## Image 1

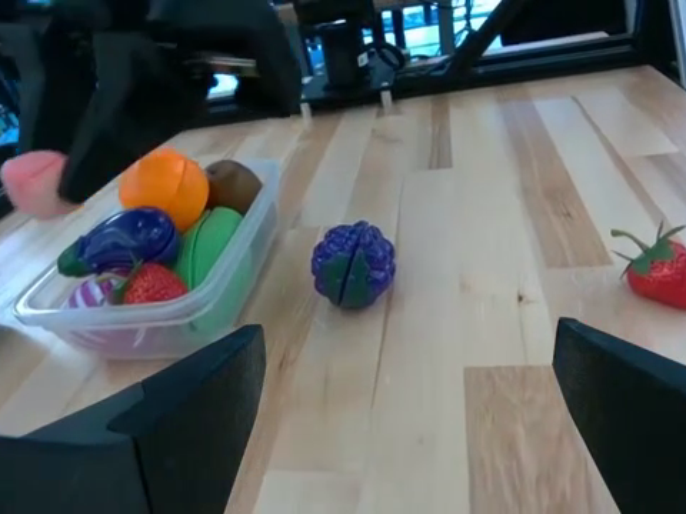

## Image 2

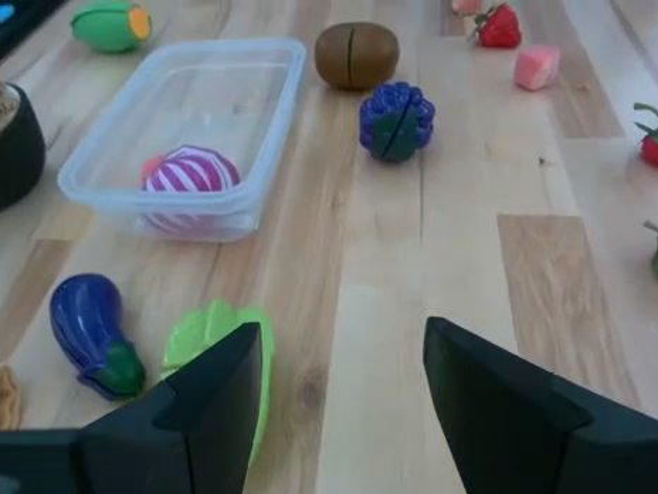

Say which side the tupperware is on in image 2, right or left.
Left

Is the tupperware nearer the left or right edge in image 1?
Left

